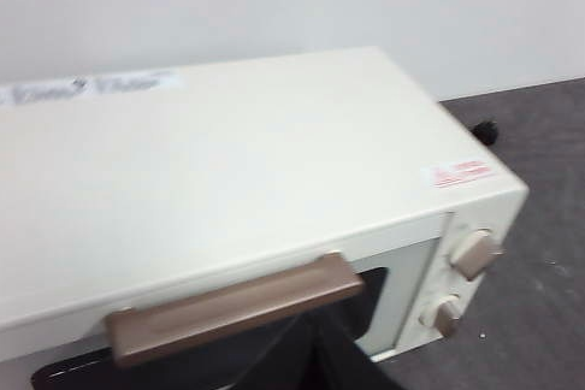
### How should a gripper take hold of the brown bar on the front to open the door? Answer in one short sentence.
Grip the bar firmly near its middle and pull it gently outward and down.

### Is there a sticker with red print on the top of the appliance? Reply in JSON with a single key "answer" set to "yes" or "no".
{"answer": "yes"}

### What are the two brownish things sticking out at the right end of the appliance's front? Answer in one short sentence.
They are control knobs.

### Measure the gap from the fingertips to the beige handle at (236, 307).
About 16.7 cm straight-line.

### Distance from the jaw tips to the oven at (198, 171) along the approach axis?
Approx. 21.9 cm.

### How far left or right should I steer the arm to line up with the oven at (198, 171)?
I'd say 7.2 cm left.

